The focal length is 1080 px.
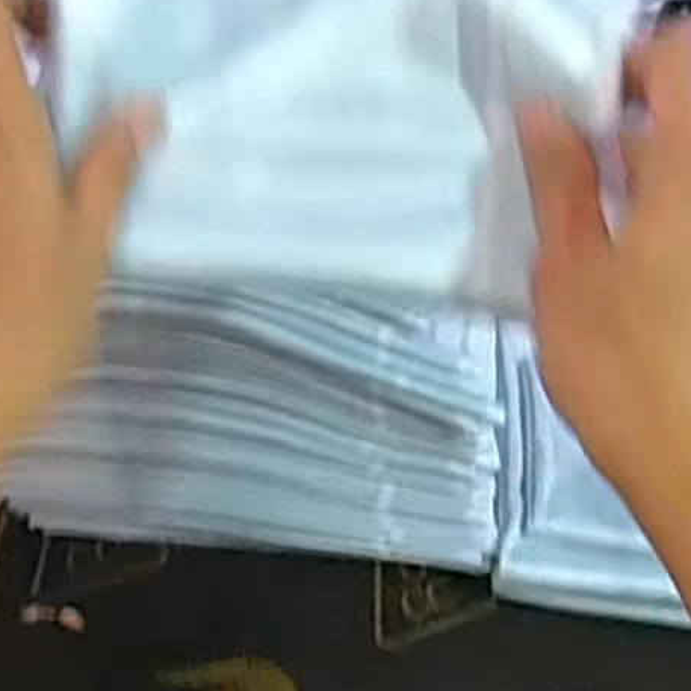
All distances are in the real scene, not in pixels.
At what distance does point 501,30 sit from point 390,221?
0.072 meters

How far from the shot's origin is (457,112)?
1.198ft

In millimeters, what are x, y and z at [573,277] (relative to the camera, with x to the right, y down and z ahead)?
(67, -20, 318)

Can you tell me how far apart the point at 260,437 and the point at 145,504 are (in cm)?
8.8

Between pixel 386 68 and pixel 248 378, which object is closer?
pixel 386 68

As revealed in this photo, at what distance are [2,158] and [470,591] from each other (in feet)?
1.427

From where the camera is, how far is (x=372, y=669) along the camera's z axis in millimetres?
605

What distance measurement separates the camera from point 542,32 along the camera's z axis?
0.348m

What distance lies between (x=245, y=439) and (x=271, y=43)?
0.939ft

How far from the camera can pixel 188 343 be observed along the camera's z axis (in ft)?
1.749

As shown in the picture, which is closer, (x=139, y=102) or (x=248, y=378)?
(x=139, y=102)

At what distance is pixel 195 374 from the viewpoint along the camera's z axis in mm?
554

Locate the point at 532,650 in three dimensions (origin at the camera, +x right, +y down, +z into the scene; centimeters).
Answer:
(10.9, 17.7, 62.1)

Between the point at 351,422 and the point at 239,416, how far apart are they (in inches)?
2.46

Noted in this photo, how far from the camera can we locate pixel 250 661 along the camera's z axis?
1.965 feet

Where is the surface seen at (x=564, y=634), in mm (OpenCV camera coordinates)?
(129, 170, 628)

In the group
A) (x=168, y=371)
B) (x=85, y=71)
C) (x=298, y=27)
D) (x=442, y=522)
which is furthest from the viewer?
(x=442, y=522)

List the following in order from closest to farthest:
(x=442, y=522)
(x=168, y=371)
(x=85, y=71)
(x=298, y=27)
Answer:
(x=85, y=71), (x=298, y=27), (x=168, y=371), (x=442, y=522)

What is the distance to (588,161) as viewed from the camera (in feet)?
1.134

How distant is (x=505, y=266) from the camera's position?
0.357m

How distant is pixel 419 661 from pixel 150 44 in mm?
398

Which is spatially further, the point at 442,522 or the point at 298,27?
the point at 442,522

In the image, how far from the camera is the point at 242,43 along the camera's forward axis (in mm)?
358
